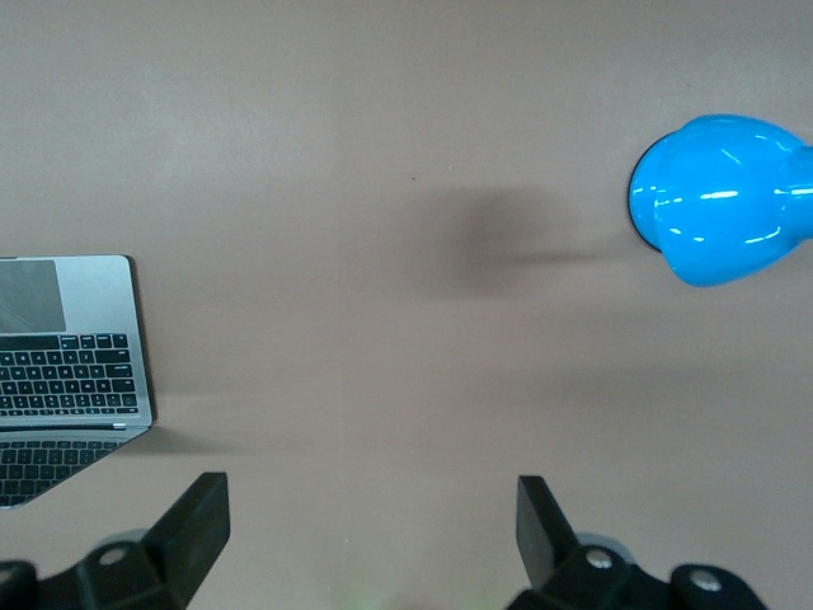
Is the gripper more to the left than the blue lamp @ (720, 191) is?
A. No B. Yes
B.
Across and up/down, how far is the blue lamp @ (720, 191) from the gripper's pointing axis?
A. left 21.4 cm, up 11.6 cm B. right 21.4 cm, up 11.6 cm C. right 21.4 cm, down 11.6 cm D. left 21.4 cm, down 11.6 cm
B.
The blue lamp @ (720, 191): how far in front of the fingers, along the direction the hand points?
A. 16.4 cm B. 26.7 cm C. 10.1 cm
A.
